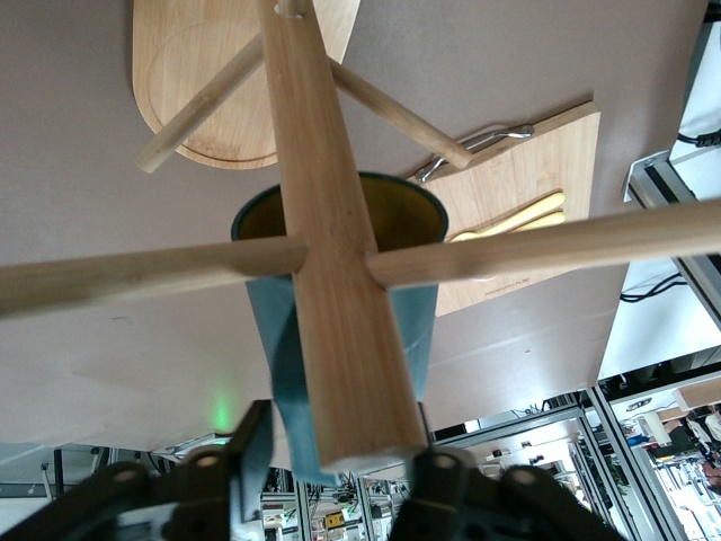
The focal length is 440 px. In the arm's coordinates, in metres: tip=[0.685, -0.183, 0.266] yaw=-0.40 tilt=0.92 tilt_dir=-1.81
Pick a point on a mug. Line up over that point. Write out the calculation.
Mug: at (408, 218)
Spot straight below the gripper: (336, 440)
Error right in the picture ≈ 0.042 m
Error up in the picture ≈ 0.048 m
Picture right, in the arm's axes = (cos(yaw), sin(yaw)) = (cos(-0.40), sin(-0.40)) = (0.921, -0.389)
Picture up, in the arm's axes = (-sin(yaw), cos(yaw)) = (0.389, 0.921)
Move = error right · picture right + error up · picture up = 0.042 · (0.921, -0.389) + 0.048 · (0.389, 0.921) = (0.057, 0.028) m
New position = tip + move = (0.685, -0.183) + (0.057, 0.028) = (0.742, -0.155) m
Length of the move = √(0.057² + 0.028²) = 0.064 m
Lined up already (within 0.02 m)? 0.064 ≥ 0.02, so no
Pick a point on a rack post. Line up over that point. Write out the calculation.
Rack post: at (327, 248)
Spot straight below the gripper: (336, 440)
Error right in the picture ≈ 0.008 m (as if seen from straight overhead; perspective puts the point's pixel left of the landing spot)
Error up in the picture ≈ 0.083 m
Picture right, in the arm's axes = (cos(yaw), sin(yaw)) = (cos(-0.40), sin(-0.40)) = (0.921, -0.389)
Picture up, in the arm's axes = (-sin(yaw), cos(yaw)) = (0.389, 0.921)
Move = error right · picture right + error up · picture up = 0.008 · (0.921, -0.389) + 0.083 · (0.389, 0.921) = (0.040, 0.073) m
New position = tip + move = (0.685, -0.183) + (0.040, 0.073) = (0.725, -0.110) m
Length of the move = √(0.040² + 0.073²) = 0.083 m
Lined up already (within 0.02 m)? 0.083 ≥ 0.02, so no
